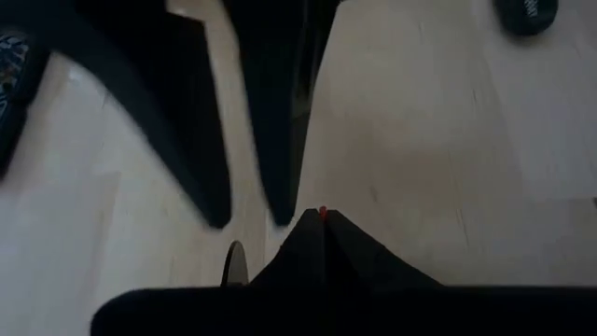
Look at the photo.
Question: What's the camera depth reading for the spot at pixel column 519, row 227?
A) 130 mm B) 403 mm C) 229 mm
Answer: A

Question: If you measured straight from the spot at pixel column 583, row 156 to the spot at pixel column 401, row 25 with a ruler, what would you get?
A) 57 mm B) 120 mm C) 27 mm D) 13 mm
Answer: B

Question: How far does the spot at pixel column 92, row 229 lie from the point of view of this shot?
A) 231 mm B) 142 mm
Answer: A

